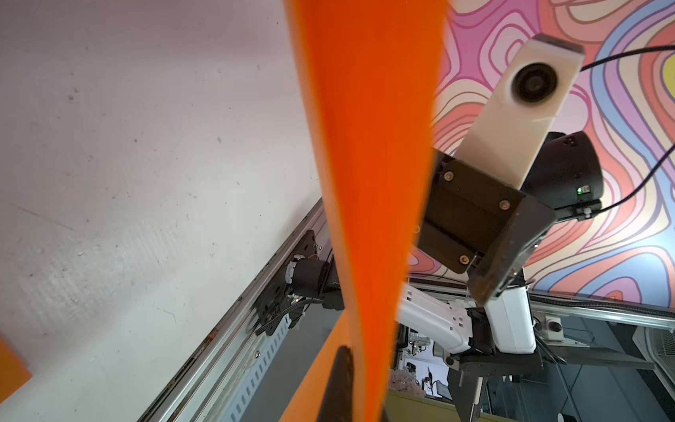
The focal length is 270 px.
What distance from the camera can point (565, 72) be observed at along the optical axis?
0.144 metres

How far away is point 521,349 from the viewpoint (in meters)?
0.387

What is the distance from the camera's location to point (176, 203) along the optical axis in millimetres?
260

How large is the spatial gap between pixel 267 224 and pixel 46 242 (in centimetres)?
24.4

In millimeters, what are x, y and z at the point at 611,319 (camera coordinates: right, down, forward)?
(664, 246, 614)

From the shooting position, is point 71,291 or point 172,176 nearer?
point 71,291

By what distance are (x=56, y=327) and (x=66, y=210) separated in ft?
0.237

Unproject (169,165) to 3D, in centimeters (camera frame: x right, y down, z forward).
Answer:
(-15.3, -3.9, 25.1)

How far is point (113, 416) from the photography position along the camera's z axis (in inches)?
8.63

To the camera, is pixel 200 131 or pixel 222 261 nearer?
pixel 200 131

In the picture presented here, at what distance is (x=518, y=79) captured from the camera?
158 millimetres

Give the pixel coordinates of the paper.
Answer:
(362, 142)

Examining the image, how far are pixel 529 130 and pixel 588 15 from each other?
1.580ft

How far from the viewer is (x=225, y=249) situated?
328 mm

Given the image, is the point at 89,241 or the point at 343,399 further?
the point at 89,241

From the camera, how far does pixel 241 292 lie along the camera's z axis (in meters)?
0.359

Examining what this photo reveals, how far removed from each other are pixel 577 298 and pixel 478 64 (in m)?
0.597

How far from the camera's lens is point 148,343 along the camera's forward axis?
0.243m
